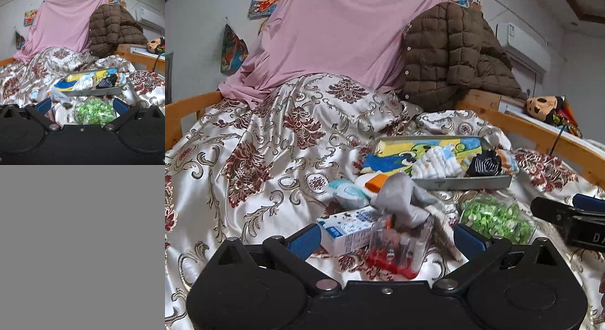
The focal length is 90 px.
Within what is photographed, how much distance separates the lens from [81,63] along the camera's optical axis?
823mm

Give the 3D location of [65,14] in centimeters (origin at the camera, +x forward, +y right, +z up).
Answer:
(111.7, -24.9, 100.7)

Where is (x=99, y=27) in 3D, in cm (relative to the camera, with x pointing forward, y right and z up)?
(88.5, 17.9, 59.1)

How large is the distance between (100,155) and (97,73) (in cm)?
61.4

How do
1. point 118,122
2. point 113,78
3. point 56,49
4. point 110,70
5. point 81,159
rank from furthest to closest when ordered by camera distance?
point 56,49 > point 110,70 > point 113,78 > point 118,122 > point 81,159

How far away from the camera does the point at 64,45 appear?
1210mm

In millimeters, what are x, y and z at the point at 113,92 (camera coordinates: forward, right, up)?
(411, 140, -47)

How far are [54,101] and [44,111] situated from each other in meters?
0.220

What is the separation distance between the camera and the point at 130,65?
58.9 centimetres

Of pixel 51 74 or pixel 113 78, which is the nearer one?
pixel 113 78

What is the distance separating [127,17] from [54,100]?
3.909ft

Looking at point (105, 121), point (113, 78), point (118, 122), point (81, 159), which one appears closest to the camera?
point (81, 159)

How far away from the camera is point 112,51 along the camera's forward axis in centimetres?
90.0

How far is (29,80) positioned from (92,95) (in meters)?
0.451

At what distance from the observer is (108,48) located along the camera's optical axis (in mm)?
878

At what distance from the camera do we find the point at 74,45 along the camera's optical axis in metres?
1.242

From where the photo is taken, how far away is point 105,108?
0.266 metres

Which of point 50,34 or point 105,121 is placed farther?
point 50,34

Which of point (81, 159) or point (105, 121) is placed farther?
point (105, 121)

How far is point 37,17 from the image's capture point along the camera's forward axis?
1070 millimetres

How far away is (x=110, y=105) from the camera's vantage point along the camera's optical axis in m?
0.275

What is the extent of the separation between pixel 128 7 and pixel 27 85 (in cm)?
198.0

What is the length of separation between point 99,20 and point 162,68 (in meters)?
0.818
